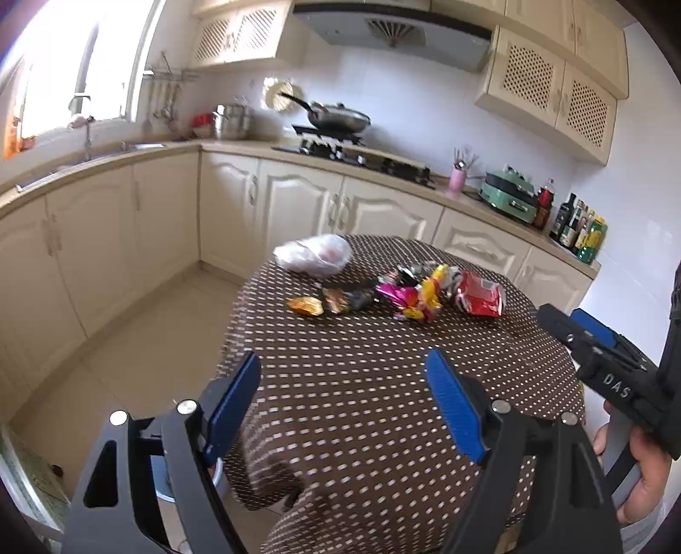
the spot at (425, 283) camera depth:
36 cm.
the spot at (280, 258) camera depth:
36 cm.
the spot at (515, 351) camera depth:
32 cm.
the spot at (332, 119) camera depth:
106 cm.
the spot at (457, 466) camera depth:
17 cm.
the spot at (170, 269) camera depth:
121 cm.
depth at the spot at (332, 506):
14 cm.
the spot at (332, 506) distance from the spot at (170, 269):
144 cm.
